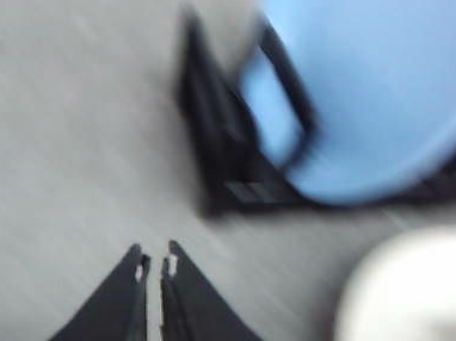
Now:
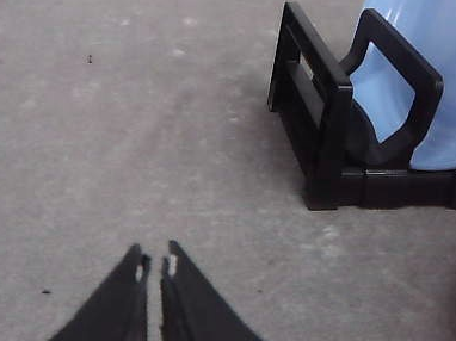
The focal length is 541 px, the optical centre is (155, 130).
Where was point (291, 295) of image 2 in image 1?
hidden
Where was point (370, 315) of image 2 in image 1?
hidden
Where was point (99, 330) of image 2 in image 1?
on the gripper
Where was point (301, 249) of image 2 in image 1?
hidden
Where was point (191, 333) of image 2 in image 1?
on the gripper
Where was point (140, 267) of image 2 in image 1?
on the gripper
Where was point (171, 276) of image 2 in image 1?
on the gripper
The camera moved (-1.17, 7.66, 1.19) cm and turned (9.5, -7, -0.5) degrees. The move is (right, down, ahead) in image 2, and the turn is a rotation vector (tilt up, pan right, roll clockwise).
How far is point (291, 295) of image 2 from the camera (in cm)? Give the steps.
Match in image 1: hidden, so can't triangulate
Depth by eye ≈ 25.7 cm
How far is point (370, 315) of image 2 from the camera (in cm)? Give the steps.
Match in image 1: hidden, so can't triangulate
Depth by eye ≈ 24.8 cm
